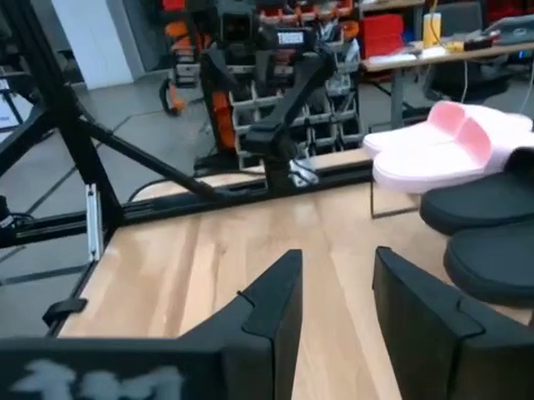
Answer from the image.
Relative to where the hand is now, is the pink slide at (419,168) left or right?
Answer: right
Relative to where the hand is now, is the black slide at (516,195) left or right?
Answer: right
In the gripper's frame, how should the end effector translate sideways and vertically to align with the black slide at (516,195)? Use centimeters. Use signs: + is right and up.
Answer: [21.0, -6.6]
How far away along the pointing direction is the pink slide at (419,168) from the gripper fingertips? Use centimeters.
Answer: 32.9
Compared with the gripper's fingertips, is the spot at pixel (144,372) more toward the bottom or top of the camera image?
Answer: Bottom
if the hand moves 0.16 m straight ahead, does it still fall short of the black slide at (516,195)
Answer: Yep
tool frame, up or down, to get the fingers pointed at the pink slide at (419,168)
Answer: down
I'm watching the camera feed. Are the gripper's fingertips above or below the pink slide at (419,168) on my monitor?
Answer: Below
